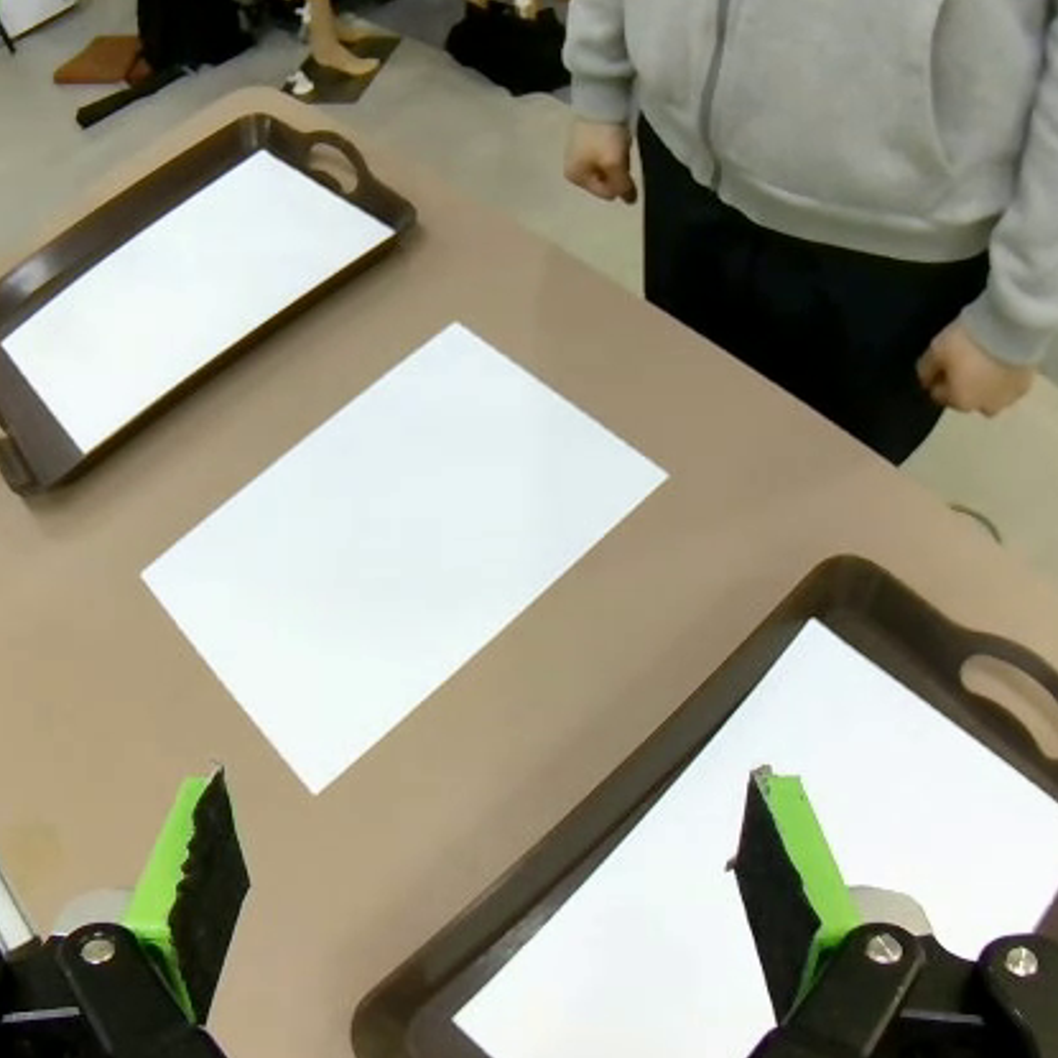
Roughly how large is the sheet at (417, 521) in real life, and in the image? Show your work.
Actual size ~ 29.2 cm
Endpoints: (227, 685), (562, 398)
Size in pixels = sqrt((562 - 227)**2 + (685 - 398)**2) = 441 px
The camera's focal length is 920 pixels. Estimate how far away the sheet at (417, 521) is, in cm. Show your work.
Depth = focal length * actual size / size in pixels = 920 * 29.2 / 441 = 60.9 cm
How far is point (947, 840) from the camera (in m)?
0.43
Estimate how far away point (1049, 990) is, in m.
0.08
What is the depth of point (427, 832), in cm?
48.6
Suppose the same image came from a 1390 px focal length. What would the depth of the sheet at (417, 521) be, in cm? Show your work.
Depth = focal length * actual size / size in pixels = 1390 * 29.2 / 441 = 92.0 cm
